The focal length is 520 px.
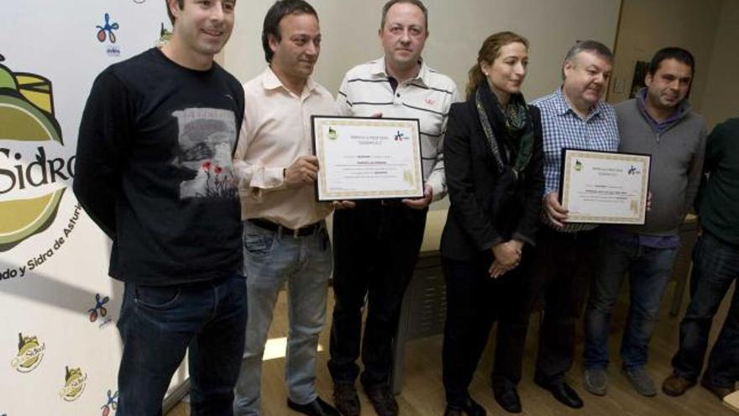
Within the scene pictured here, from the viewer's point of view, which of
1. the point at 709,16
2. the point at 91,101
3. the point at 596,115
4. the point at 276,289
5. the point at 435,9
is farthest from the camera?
the point at 709,16

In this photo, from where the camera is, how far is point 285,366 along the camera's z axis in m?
2.20

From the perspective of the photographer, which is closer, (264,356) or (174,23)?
(174,23)

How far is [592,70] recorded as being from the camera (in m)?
2.11

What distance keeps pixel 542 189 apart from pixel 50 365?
1.81 meters

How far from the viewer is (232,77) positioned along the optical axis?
148cm

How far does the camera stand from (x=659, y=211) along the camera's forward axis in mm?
2369

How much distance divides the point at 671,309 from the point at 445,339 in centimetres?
230

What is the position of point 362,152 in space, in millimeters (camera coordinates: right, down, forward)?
(-25, -194, 1814)

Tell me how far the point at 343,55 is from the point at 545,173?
1570mm

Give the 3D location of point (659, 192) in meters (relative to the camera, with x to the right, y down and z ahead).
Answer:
(1.32, -0.07, 2.35)

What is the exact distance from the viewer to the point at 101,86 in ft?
3.86

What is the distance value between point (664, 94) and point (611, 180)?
512mm

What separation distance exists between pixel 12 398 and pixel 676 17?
5.71m

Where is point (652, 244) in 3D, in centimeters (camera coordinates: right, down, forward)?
(131, 17, 241)

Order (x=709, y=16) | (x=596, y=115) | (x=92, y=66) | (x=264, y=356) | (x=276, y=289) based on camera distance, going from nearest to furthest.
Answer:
(x=92, y=66), (x=276, y=289), (x=596, y=115), (x=264, y=356), (x=709, y=16)

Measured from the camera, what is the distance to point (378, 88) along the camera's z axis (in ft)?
6.50

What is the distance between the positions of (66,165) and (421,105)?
1212 mm

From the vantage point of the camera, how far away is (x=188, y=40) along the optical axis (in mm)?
1244

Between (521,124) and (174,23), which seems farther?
(521,124)

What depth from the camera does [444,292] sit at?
8.05 ft

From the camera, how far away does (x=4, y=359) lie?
56.1 inches
